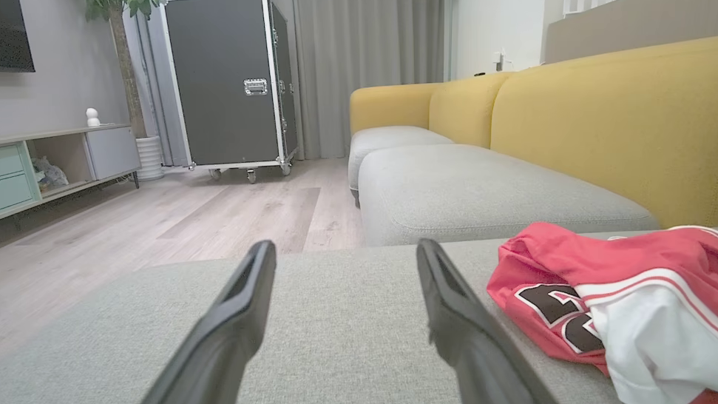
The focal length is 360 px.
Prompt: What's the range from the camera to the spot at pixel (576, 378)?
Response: 25.0 centimeters

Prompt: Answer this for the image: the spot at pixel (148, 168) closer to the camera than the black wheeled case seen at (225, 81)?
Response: no

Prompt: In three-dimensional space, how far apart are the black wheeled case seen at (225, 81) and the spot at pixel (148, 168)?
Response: 114.9 centimeters

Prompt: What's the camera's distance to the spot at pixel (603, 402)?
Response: 22.9 centimeters

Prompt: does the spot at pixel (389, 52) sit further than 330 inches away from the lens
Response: no

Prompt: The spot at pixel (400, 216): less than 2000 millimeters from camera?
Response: yes

